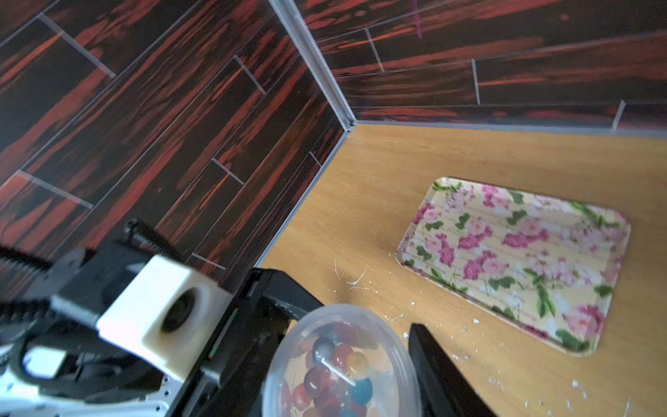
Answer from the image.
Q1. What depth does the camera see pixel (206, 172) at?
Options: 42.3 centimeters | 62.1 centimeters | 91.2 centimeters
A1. 62.1 centimeters

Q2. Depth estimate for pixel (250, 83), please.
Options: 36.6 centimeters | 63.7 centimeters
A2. 63.7 centimeters

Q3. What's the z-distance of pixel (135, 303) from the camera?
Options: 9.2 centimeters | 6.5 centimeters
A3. 9.2 centimeters

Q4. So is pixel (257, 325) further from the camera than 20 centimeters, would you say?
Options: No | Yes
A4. No

